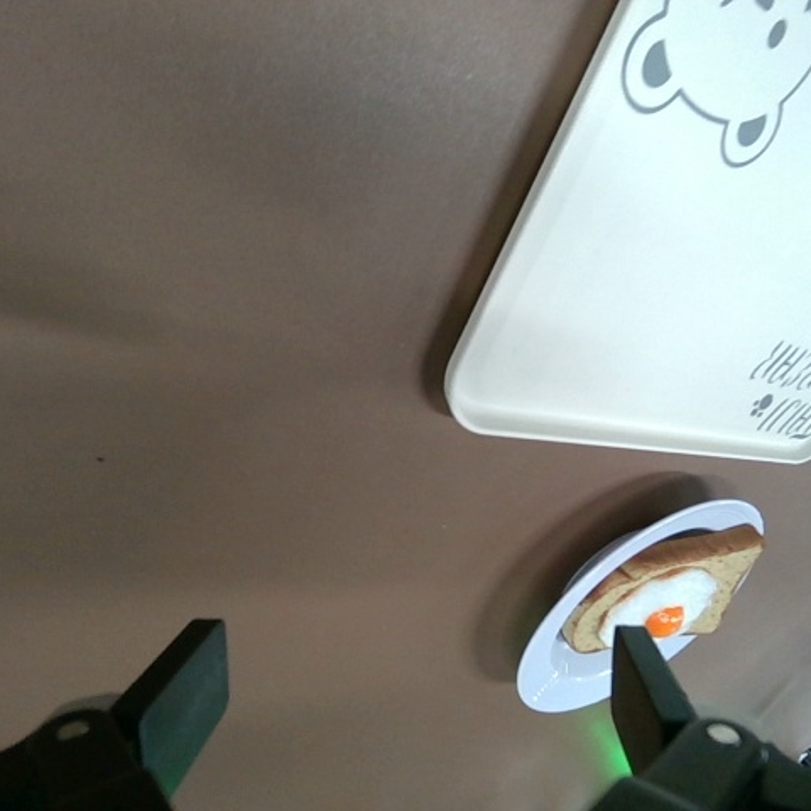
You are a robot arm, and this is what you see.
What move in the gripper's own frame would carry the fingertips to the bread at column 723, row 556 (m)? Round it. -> Using the gripper's own axes, the move from the fingertips to the bread at column 723, row 556 is 0.19 m right, 0.06 m down and 0.29 m forward.
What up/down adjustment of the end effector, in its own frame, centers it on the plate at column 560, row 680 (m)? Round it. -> The up/down move of the end effector in its own frame that lines it up with the plate at column 560, row 680 is 0.17 m down.
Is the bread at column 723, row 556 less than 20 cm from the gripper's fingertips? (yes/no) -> No
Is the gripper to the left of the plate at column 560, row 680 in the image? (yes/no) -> Yes
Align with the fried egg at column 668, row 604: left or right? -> Right, that's it.
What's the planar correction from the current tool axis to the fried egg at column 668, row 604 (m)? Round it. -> Move the gripper 0.16 m right and 0.10 m down.
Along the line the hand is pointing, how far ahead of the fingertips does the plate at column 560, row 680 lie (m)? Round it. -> 0.32 m.
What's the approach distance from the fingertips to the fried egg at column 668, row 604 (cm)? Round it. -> Approximately 29 cm.
